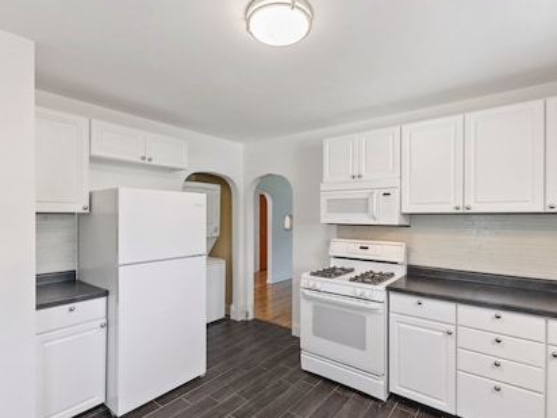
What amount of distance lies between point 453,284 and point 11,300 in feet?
9.80

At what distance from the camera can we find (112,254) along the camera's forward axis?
2284 millimetres

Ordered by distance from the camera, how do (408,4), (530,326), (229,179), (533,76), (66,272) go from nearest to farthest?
(408,4) < (530,326) < (533,76) < (66,272) < (229,179)

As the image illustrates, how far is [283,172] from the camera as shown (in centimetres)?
394

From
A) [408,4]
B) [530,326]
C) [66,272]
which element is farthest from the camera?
[66,272]

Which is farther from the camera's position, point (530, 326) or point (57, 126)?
point (57, 126)

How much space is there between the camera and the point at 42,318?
6.63 ft

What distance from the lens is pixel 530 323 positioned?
191 cm

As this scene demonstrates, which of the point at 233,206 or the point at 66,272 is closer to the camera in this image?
the point at 66,272

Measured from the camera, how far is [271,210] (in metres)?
7.25

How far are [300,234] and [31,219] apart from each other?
2.58 metres

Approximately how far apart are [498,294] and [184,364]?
8.18 ft

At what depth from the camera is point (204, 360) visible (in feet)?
9.18

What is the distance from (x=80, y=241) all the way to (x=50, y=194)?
20.9 inches

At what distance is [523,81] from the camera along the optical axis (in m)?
2.34

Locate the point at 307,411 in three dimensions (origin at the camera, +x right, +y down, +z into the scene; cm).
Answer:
(21, 151, 233)

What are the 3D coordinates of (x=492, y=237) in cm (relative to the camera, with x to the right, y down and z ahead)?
(175, 23, 258)

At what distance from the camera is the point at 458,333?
215 cm

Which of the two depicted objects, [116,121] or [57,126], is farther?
[116,121]

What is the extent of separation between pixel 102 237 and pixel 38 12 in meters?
1.46

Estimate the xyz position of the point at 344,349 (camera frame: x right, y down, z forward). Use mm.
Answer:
(548, 1180, 2632)

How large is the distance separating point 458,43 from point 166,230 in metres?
2.34

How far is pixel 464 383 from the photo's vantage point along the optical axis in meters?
2.13
